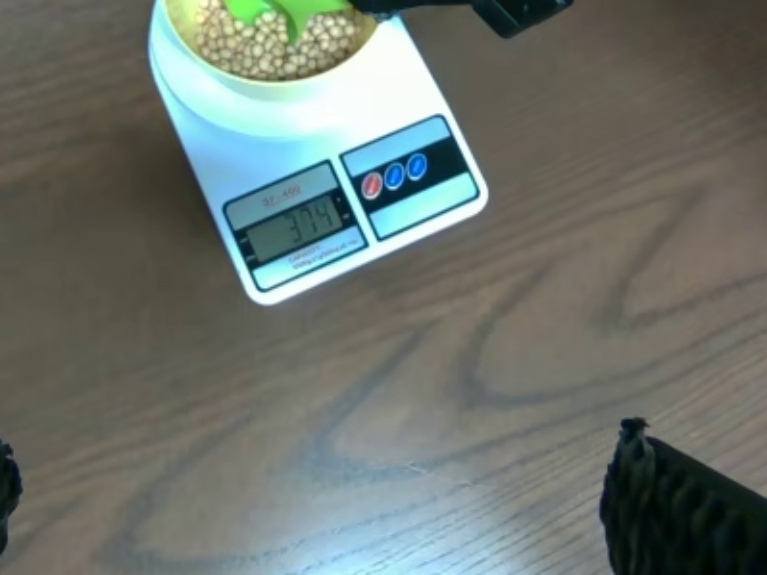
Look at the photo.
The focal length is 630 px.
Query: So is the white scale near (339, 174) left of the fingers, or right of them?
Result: right
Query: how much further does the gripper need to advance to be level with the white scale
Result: 27 centimeters
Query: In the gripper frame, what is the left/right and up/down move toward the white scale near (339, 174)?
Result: 1 centimeter to the right, then 5 centimeters down
